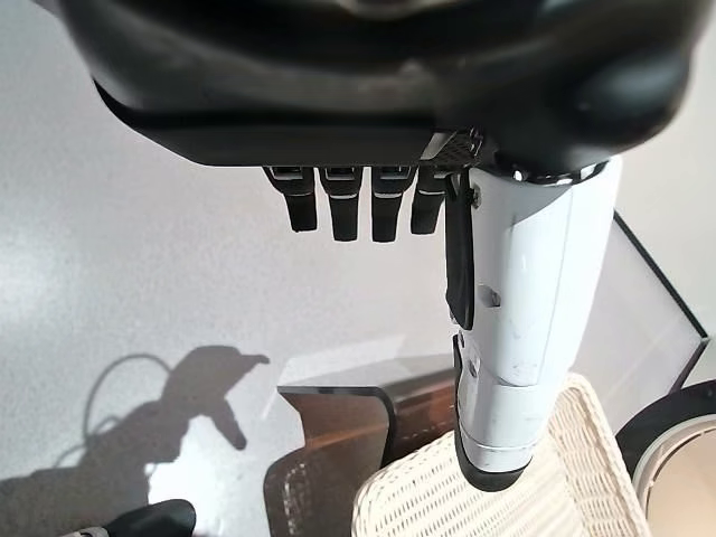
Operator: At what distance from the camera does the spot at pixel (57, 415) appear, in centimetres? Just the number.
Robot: 49.5
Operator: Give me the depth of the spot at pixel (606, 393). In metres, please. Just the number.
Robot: 1.227
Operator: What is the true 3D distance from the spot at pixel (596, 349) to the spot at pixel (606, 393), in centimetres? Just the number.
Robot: 14.7
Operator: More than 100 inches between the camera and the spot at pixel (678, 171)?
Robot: no
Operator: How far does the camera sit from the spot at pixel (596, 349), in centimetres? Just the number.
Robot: 129.2
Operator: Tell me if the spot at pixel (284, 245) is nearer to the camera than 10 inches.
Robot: no
